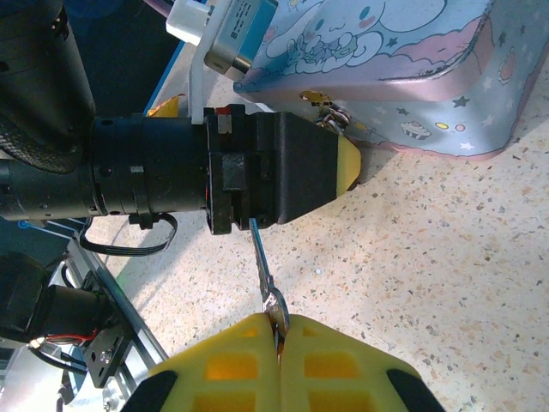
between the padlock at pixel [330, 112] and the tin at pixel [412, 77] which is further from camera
the padlock

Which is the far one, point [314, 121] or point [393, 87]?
point [314, 121]

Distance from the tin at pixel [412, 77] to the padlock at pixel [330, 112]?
7.1 cm

